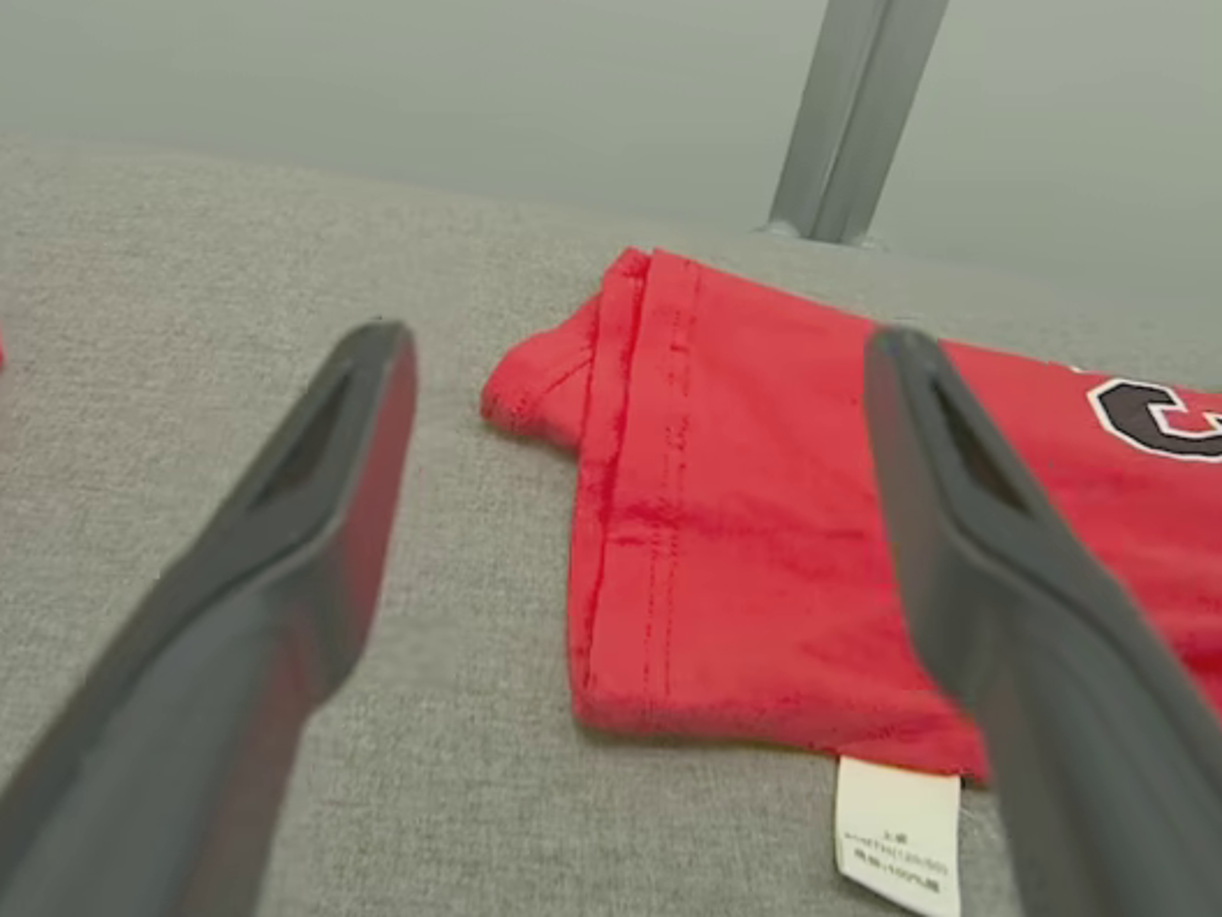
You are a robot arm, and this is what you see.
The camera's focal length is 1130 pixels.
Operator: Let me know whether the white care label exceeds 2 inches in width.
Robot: No.
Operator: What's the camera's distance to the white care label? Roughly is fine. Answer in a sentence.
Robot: I'd estimate 9 inches.
